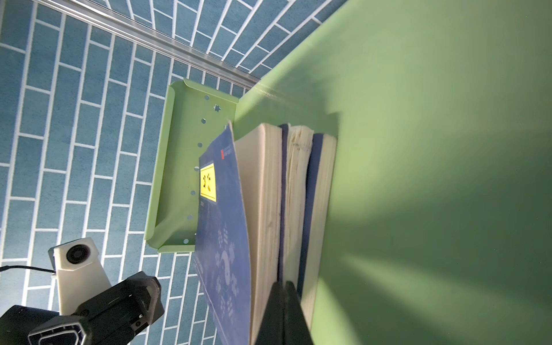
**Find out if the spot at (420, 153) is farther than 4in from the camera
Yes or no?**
No.

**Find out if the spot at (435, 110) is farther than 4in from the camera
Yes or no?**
No.

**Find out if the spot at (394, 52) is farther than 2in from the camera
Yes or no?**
Yes.

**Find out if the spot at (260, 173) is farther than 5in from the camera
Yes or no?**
No.

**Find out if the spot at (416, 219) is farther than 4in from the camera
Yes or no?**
No.

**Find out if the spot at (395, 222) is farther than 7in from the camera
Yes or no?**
No.

